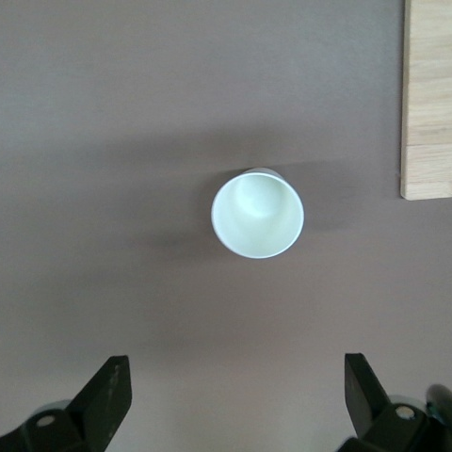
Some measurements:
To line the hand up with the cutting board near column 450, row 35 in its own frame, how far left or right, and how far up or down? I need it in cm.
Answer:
The gripper should go 18.0 centimeters to the right and 21.0 centimeters up.
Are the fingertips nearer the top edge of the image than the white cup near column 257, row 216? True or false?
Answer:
False.
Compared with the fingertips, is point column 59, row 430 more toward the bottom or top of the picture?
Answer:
Point column 59, row 430 is closer to the bottom edge than the fingertips.
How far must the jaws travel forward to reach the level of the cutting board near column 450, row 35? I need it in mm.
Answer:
The cutting board near column 450, row 35: 178 millimeters.
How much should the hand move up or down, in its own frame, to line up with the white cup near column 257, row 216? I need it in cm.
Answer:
For the arm to point straight at the white cup near column 257, row 216, its up/down shift in the gripper's frame is 4.7 centimeters up.
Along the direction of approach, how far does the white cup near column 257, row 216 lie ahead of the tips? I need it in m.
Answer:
0.219 meters from the fingertips.
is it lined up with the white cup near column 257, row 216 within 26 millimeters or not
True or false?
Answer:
false
